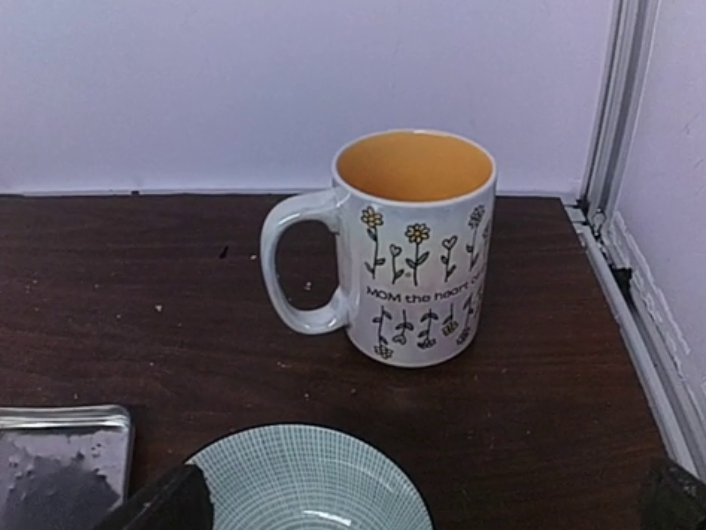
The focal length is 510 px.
the flowered mug near x=402, y=321 est. width: 12 cm.
nearest to cam (the flowered mug near x=402, y=321|the teal bowl near x=315, y=508): The teal bowl.
point-to-point distance the flowered mug near x=402, y=321–the teal bowl near x=315, y=508: 11 cm.
